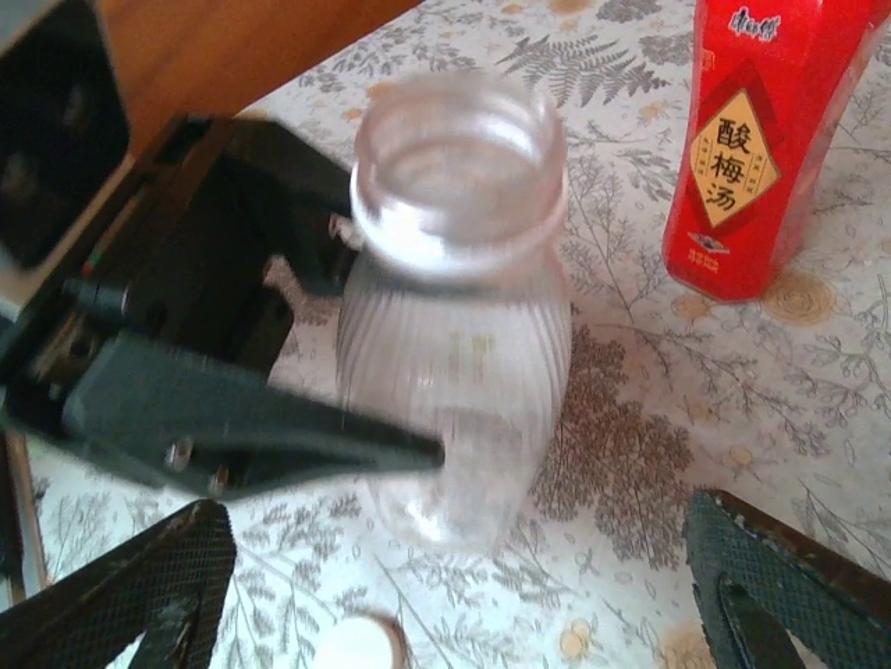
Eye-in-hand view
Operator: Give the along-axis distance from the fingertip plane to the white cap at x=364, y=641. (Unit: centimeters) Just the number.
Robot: 9.2
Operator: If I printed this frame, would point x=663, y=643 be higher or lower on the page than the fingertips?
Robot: lower
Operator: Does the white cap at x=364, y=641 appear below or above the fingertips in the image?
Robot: below
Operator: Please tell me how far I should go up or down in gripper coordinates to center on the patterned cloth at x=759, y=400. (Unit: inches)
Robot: down: 3.2
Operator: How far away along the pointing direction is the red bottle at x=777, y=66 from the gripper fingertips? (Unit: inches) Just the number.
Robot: 5.9
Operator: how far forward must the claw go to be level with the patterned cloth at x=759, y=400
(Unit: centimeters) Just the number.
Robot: 16.3
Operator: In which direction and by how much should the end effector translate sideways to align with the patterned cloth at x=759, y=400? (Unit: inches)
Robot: right: 6.2
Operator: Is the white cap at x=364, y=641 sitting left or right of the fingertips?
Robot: left
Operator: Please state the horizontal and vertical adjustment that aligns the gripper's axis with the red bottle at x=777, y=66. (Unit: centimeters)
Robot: right: 11.8, then up: 7.2
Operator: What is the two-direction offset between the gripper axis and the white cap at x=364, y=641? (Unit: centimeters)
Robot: left: 4.2, then down: 17.1
